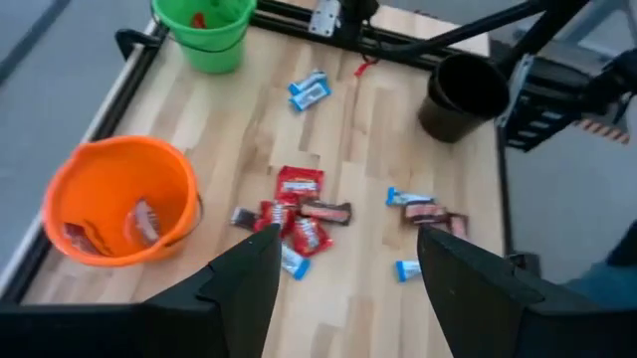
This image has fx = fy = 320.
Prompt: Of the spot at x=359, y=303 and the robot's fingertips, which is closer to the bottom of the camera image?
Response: The spot at x=359, y=303 is closer to the bottom edge than the robot's fingertips.

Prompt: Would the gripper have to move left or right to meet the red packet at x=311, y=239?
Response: Left, as far as I can tell.

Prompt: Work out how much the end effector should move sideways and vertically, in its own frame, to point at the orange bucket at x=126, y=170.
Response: Aligning the claw with the orange bucket at x=126, y=170 in the gripper's own frame takes 286 millimeters to the left and 83 millimeters down.

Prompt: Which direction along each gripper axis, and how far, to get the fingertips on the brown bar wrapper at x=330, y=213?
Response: Move the gripper 4 millimeters to the right, 178 millimeters down and 394 millimeters forward.

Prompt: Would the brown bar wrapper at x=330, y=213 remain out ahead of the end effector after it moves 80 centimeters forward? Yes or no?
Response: no

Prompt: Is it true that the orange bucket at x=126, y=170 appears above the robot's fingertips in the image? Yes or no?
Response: Yes.

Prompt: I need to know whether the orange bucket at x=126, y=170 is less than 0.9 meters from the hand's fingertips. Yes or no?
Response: yes

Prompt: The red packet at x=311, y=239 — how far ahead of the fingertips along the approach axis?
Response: 358 millimeters from the fingertips.

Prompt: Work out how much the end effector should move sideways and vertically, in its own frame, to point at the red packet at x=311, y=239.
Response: In the end effector's frame, pointing the fingers straight at the red packet at x=311, y=239 calls for a shift of 28 millimeters to the left and 207 millimeters down.

